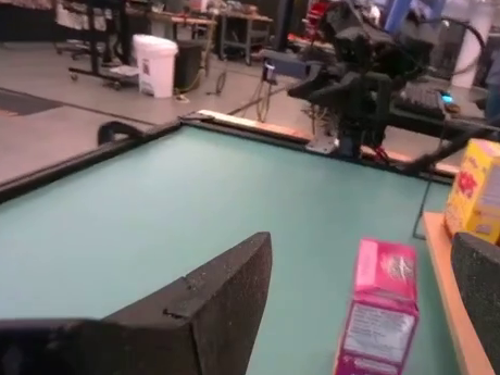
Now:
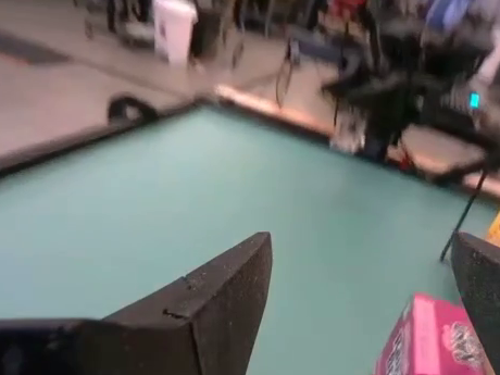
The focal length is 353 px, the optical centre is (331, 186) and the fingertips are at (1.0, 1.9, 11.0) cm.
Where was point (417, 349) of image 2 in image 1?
[358, 273]
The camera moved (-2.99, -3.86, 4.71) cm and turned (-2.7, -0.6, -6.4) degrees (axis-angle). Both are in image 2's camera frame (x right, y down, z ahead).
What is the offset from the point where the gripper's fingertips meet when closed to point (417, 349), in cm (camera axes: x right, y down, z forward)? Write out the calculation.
Same point in image 1: (358, 273)
Lens distortion: small
With the camera's turn undone = (358, 273) rotated by (2.7, 0.6, 6.4) degrees = (353, 258)
Parallax in y = 258 - 349 = -91 px
Pixels from centre = 258 - 186 = 72 px
Depth = (focal length * move down - pixels from centre * move ahead) / parallax = (353 * (-3.86) - 72 * 4.71) / (-91) = (-1362.58 - 339.12) / (-91) = -1701.7 / (-91) = 18.7 cm
Right of the camera = (x - centre x) * depth / focal length = (417 - 331) * 18.7 / 353 = 4.6 cm
Down from the camera = (y - centre y) * depth / focal length = (349 - 186) * 18.7 / 353 = 8.6 cm
From the fingertips = (right, down, depth) - fingertips = (4.6, 8.6, 18.7) - (1.0, 1.9, 11.0) = (3.6, 6.7, 7.7) cm
Is that point where the fingertips would close? no
